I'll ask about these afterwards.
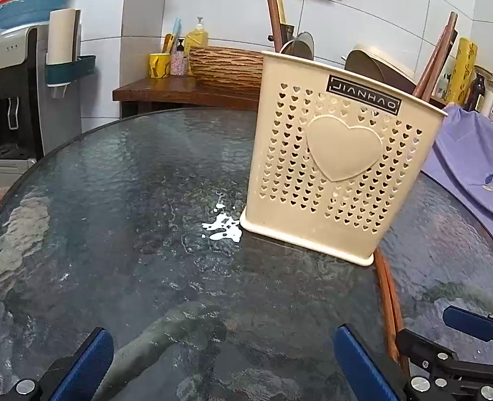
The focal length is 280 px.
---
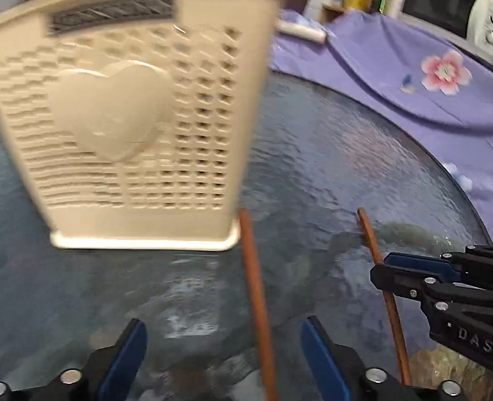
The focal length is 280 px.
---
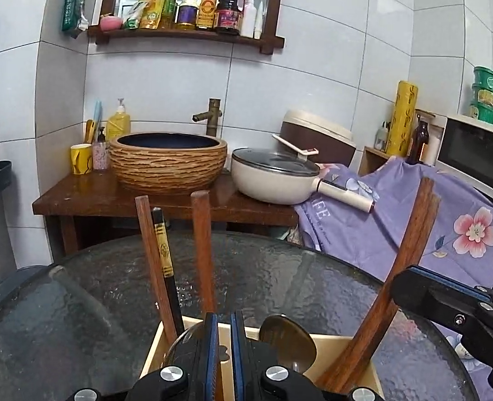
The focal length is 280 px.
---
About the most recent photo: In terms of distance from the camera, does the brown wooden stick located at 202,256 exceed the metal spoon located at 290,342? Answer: no
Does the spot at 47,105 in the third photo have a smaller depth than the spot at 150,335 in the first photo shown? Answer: no
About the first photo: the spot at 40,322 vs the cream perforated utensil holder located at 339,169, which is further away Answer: cream perforated utensil holder located at 339,169
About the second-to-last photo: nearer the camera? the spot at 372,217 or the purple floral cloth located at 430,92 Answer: spot at 372,217
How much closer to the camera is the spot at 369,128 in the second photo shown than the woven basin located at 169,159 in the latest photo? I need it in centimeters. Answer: 31.9
